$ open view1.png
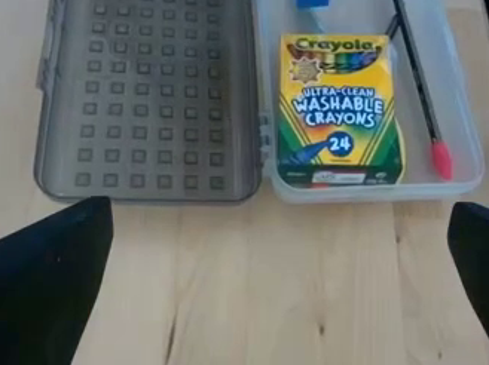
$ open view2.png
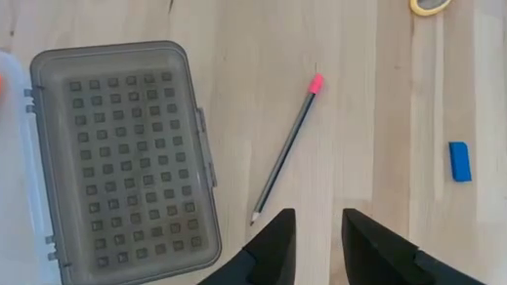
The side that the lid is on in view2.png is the left.
